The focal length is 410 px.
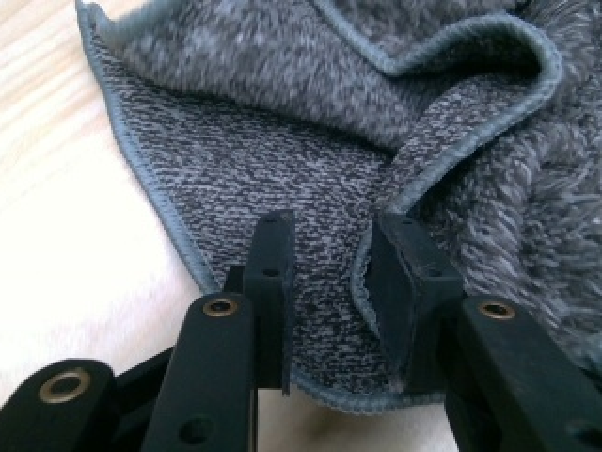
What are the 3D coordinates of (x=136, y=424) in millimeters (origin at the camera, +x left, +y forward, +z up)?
(25, 61, -30)

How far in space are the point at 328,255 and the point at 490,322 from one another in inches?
1.63

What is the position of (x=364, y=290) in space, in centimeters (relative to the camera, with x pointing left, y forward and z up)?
(-1.5, 9.6, -1.5)

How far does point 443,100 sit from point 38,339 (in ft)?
0.420

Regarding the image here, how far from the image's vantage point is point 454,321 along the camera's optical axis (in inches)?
2.88

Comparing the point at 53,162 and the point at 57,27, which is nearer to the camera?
the point at 53,162

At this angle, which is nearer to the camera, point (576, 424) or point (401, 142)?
point (576, 424)

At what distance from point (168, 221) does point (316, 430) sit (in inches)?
2.46

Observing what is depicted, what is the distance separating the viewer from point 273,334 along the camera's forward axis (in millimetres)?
74

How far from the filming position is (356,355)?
0.297 ft

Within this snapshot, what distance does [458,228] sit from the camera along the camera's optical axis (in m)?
0.100

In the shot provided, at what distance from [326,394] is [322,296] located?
0.022 metres

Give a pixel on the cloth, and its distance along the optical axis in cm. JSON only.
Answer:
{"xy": [277, 161], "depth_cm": 11.0}

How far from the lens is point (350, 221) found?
0.335ft

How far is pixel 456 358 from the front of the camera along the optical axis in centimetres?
7.1

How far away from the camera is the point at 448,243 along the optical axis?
101 mm

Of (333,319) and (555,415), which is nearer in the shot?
(555,415)

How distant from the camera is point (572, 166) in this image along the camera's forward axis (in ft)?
0.362
